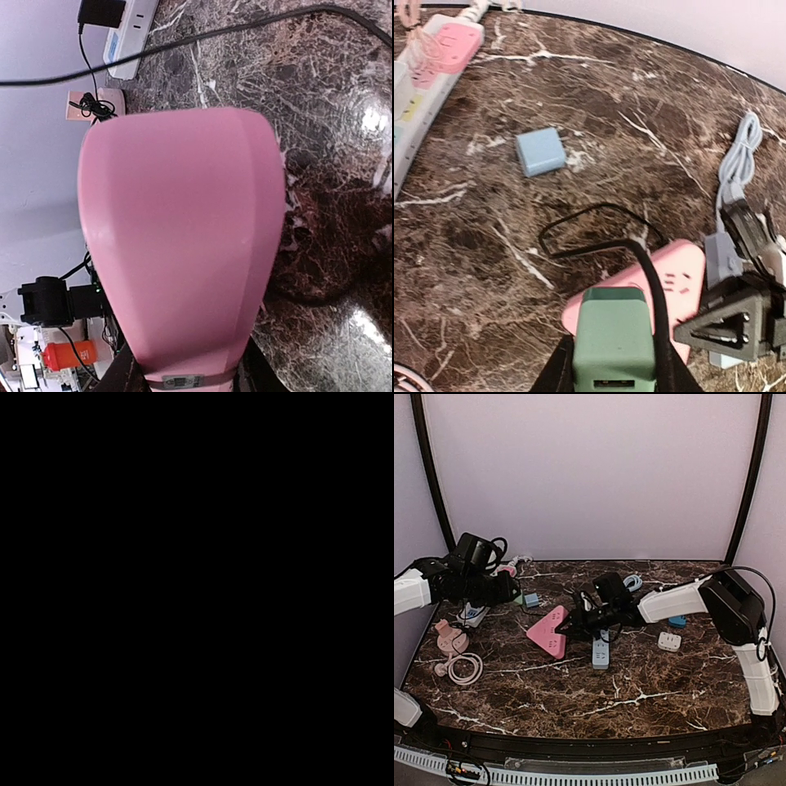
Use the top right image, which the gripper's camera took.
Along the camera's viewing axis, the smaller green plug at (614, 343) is 0.079 m out.
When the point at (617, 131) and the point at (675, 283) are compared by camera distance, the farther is the point at (617, 131).
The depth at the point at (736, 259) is 0.314 m.
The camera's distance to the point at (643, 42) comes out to 0.413 m.
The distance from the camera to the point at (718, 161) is 0.386 m.
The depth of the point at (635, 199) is 0.325 m.
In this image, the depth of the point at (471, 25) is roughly 0.288 m.
